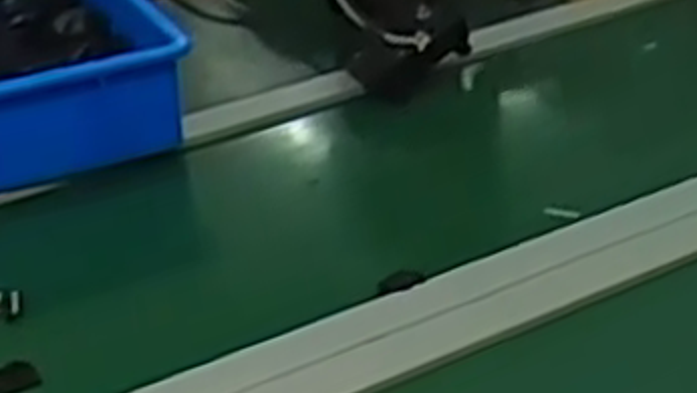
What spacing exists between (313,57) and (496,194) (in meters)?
0.401

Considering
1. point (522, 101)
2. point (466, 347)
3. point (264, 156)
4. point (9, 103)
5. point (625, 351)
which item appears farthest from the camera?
point (264, 156)

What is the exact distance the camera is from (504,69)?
5.269ft

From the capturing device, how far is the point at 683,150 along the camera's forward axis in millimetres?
1575

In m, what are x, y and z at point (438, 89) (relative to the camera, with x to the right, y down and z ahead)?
(0.108, -0.128, 1.660)

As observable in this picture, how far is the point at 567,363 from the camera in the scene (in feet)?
2.908

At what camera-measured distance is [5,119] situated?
1085 millimetres

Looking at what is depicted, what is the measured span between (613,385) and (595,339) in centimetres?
4.5

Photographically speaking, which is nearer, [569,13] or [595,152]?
[569,13]

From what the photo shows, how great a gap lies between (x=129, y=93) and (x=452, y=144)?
62.1cm

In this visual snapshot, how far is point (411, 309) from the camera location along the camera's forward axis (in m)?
0.874

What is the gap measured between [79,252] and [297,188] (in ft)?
2.264

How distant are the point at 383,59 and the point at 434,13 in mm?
61

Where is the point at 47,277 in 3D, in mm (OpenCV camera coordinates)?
(-253, 68, 1175)

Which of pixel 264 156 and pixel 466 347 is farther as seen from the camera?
pixel 264 156

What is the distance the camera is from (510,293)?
2.924 ft

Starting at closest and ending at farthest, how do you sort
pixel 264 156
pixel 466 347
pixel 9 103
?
pixel 466 347, pixel 9 103, pixel 264 156

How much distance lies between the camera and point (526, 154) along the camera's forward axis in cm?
163.3

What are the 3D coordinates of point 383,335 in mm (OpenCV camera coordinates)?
(22, 86, 851)

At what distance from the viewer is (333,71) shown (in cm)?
127.1

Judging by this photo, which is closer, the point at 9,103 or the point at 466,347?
the point at 466,347

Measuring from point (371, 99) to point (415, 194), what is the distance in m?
0.422

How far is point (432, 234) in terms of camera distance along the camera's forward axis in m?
1.743
